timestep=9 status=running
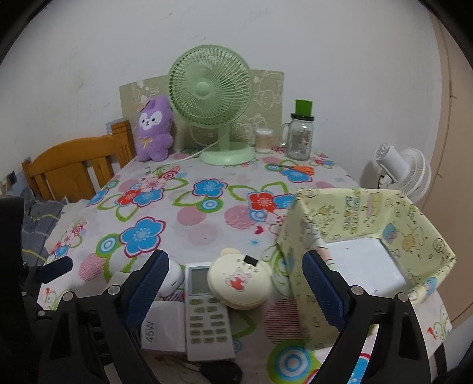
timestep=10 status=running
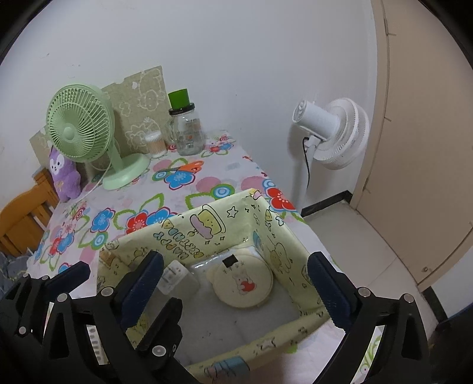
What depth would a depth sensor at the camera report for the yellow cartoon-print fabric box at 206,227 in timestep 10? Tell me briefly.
Maybe 7.8 inches.

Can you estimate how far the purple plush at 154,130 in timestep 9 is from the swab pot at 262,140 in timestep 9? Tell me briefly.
Close to 13.6 inches.

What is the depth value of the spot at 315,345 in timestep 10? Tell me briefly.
Approximately 5.7 inches.

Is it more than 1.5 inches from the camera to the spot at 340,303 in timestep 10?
Yes

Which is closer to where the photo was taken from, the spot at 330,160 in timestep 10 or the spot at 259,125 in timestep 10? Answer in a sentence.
The closer one is the spot at 330,160 in timestep 10.

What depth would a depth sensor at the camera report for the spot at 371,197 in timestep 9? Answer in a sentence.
It's about 7.6 inches away.

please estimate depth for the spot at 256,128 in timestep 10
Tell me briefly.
Around 25.8 inches.

